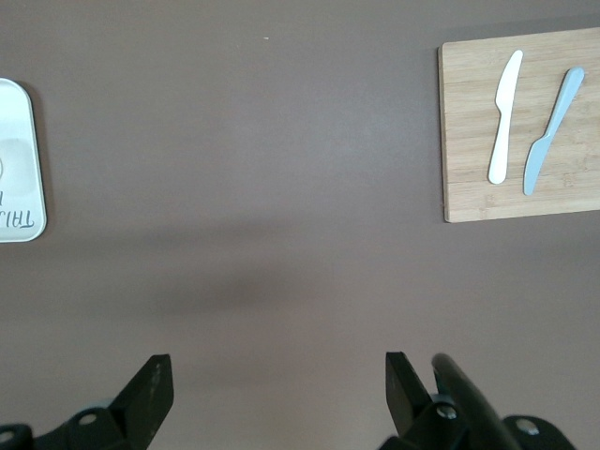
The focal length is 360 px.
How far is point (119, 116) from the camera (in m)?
0.492
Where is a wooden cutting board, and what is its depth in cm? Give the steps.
Pixel: (472, 65)
Opposite edges: (518, 36), (526, 215)
Span in the image = sqrt((526 - 518)**2 + (215 - 36)**2) = 179 px
Real span ~ 23.5 cm
Distance from the camera = focal length * real span / span in the image = 360 * 23.5 / 179 = 47.3 cm
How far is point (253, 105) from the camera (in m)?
0.491
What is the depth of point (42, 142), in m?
0.497
